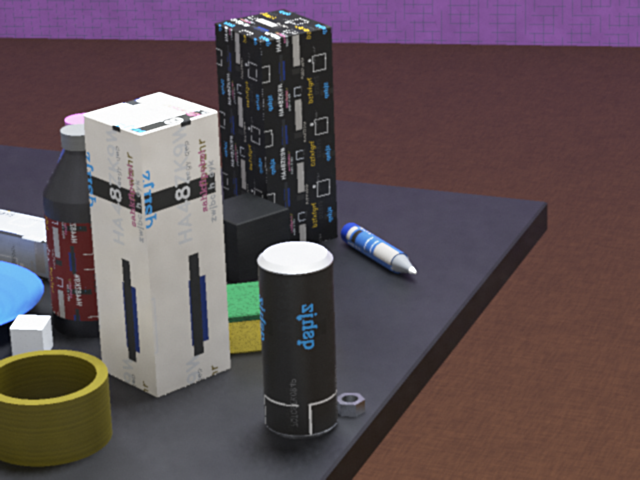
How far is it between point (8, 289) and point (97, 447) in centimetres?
29.6

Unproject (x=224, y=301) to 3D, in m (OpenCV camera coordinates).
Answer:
(-0.073, 0.047, 1.556)

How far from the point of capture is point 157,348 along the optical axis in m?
1.522

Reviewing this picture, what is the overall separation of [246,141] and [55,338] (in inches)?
10.26

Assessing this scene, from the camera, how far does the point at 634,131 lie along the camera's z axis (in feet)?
13.952

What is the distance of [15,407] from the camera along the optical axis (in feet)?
4.672

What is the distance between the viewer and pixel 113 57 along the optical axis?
16.014ft

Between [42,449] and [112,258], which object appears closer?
[42,449]

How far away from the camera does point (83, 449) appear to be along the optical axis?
56.91 inches

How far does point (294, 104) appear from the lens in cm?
175.9

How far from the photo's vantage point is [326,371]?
145.0 cm

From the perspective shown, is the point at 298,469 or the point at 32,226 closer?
the point at 298,469

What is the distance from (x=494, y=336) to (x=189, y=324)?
5.973 ft

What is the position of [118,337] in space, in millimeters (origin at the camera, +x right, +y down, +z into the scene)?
(-153, 74, 1552)

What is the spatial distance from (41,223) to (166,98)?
0.293 metres

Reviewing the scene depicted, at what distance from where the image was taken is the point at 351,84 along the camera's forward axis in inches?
181.89

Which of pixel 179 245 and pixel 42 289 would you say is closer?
pixel 179 245

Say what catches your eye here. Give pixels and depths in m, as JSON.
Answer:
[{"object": "can", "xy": [298, 339], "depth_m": 1.432}, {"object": "block", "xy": [31, 334], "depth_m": 1.599}]
